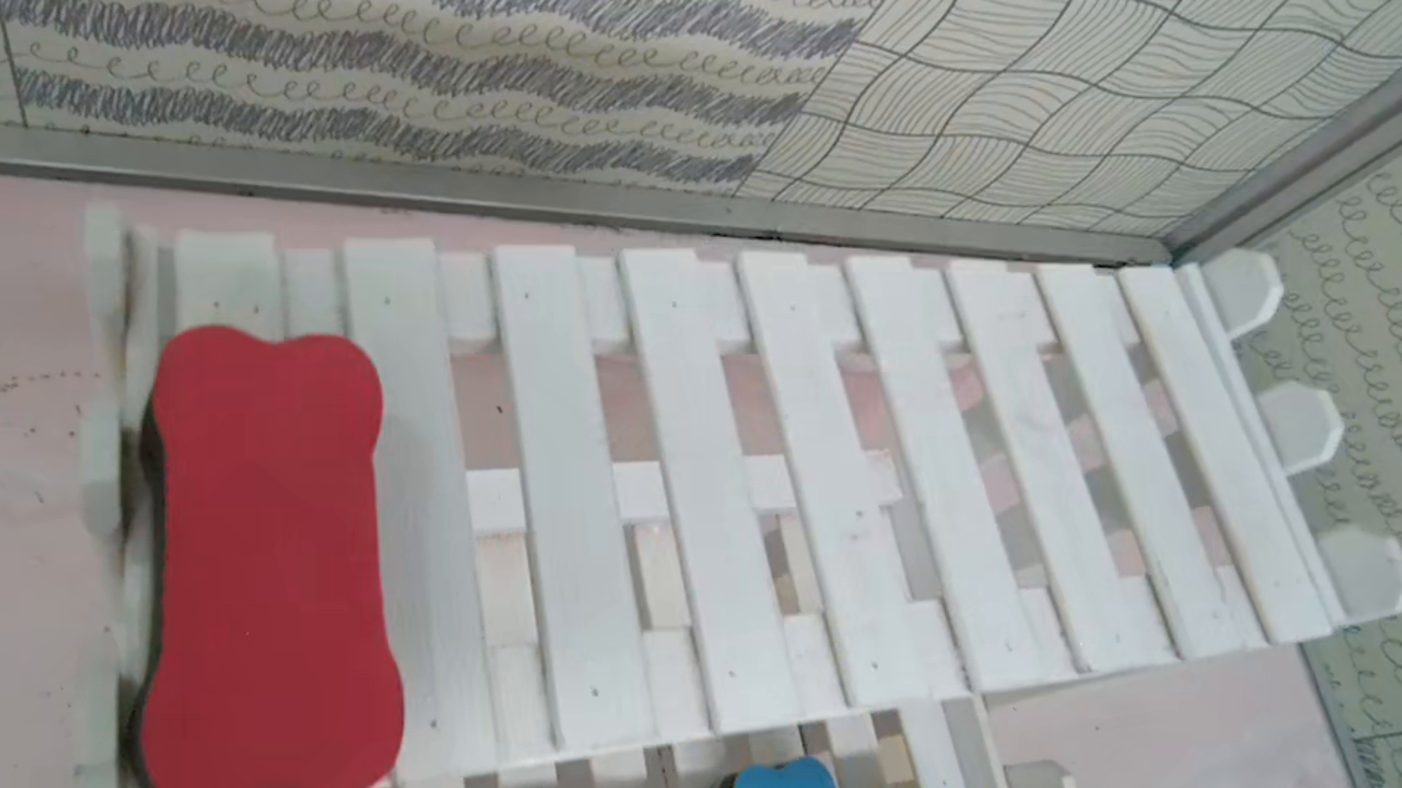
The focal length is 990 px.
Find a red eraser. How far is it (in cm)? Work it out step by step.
Position in the image: (275, 704)
Opposite edges: (160, 567), (380, 578)
Size in pixels = sqrt((380 - 160)**2 + (578 - 567)**2) = 220 px
Actual size ~ 3.3 cm
Depth = focal length * actual size / size in pixels = 990 * 3.3 / 220 = 14.8 cm
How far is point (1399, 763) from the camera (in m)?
0.64
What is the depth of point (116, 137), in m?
0.52
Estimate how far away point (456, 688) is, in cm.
17.5
